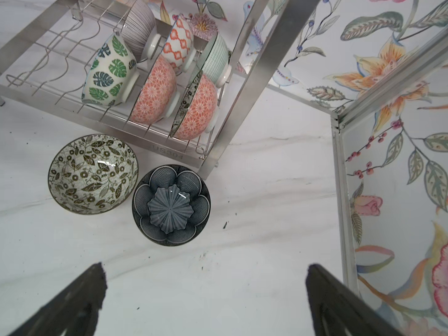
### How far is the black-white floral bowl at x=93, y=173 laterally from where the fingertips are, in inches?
Best guess: 7.0 inches left.

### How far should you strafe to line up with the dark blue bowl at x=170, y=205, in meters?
Maybe 0.052 meters left.

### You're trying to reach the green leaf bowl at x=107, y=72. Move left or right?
Pretty sure it's left.

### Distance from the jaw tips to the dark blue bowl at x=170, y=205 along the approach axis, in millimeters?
I'd say 214 millimeters.

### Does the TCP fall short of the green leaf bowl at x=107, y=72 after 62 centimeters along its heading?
no

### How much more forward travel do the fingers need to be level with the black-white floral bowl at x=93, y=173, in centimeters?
Roughly 23.4 centimeters ahead of the tips.

